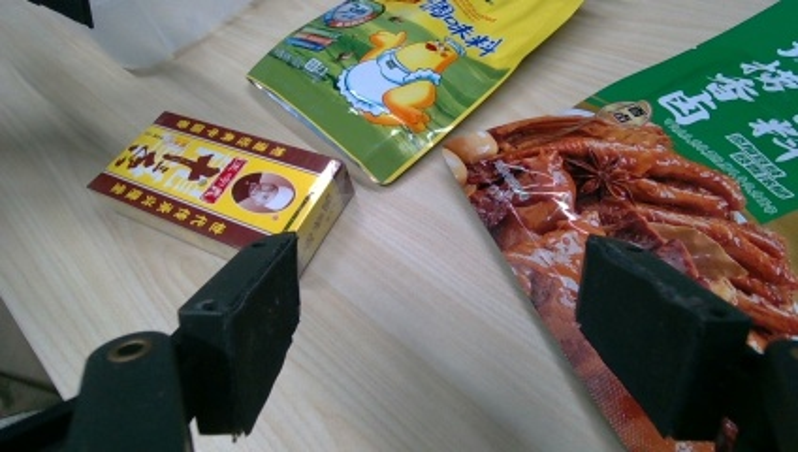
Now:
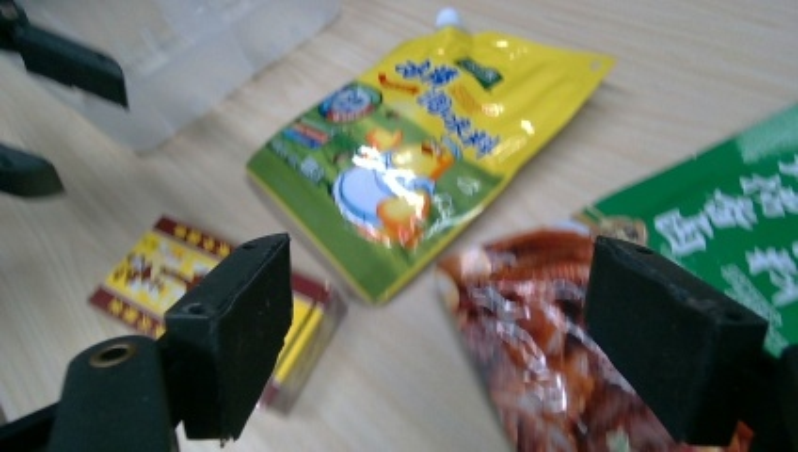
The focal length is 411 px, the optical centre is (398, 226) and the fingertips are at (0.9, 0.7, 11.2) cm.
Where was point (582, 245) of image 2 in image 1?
[588, 124]
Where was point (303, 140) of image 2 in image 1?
[306, 44]
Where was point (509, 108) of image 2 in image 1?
[509, 15]
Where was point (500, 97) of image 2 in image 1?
[501, 6]
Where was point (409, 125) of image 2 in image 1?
[413, 26]
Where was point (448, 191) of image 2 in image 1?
[453, 82]
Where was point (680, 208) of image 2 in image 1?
[683, 90]
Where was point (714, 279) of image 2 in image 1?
[718, 143]
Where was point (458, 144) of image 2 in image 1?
[461, 43]
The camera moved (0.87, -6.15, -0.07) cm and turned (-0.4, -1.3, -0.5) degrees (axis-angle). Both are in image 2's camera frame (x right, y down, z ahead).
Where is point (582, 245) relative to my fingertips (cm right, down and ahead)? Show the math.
Same point in image 1: (588, 124)
Lens distortion: small
Corrected for the turn = (588, 124) rotated by (0.4, 1.3, 0.5) degrees = (601, 122)
Parallax in y = 122 - 245 = -123 px
Pixels from centre = 122 - 226 = -104 px
Depth = (focal length * move down - pixels from centre * move ahead) / parallax = (411 * (-6.15) - (-104) * (-0.07)) / (-123) = (-2527.65 - 7.28) / (-123) = -2534.93 / (-123) = 20.6 cm
Right of the camera = (x - centre x) * depth / focal length = (582 - 398) * 20.6 / 411 = 9.2 cm
Down from the camera = (y - centre y) * depth / focal length = (245 - 226) * 20.6 / 411 = 1.0 cm
Offset = (right, down, depth) - fingertips = (9.2, 1.0, 20.6) - (0.9, 0.7, 11.2) = (8.3, 0.3, 9.4) cm
Between the fingers? no
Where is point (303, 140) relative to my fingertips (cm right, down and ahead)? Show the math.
Same point in image 1: (306, 44)
Lens distortion: small
Corrected for the turn = (306, 44) rotated by (0.4, 1.3, 0.5) degrees = (317, 41)
Parallax in y = 41 - 140 = -99 px
Pixels from centre = 41 - 226 = -185 px
Depth = (focal length * move down - pixels from centre * move ahead) / parallax = (411 * (-6.15) - (-185) * (-0.07)) / (-99) = (-2527.65 - 12.95) / (-99) = -2540.6 / (-99) = 25.7 cm
Right of the camera = (x - centre x) * depth / focal length = (303 - 398) * 25.7 / 411 = -5.9 cm
Down from the camera = (y - centre y) * depth / focal length = (140 - 226) * 25.7 / 411 = -5.4 cm
Offset = (right, down, depth) - fingertips = (-5.9, -5.4, 25.7) - (0.9, 0.7, 11.2) = (-6.8, -6.1, 14.5) cm
Between the fingers? no
